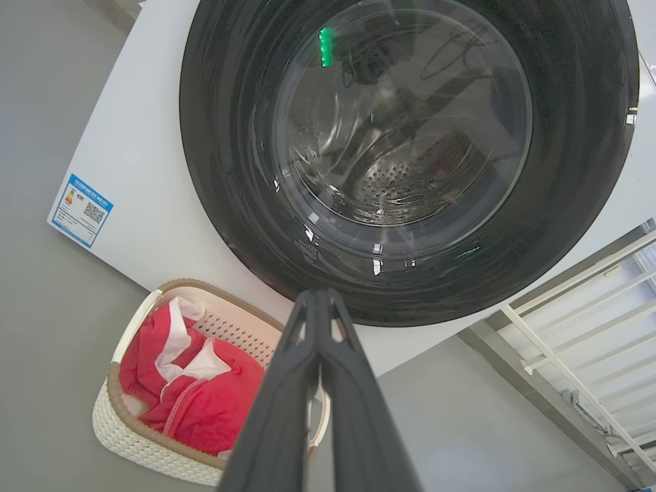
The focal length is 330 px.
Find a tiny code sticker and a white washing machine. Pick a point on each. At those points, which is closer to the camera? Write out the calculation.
Tiny code sticker: at (84, 207), depth ≈ 45.3 cm
White washing machine: at (397, 151), depth ≈ 39.4 cm
Depths: 39.4 < 45.3
Closer to the camera: white washing machine
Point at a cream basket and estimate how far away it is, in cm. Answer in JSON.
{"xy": [236, 323], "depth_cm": 49.6}
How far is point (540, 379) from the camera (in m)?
1.454
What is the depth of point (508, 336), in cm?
137.9
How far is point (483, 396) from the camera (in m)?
1.199
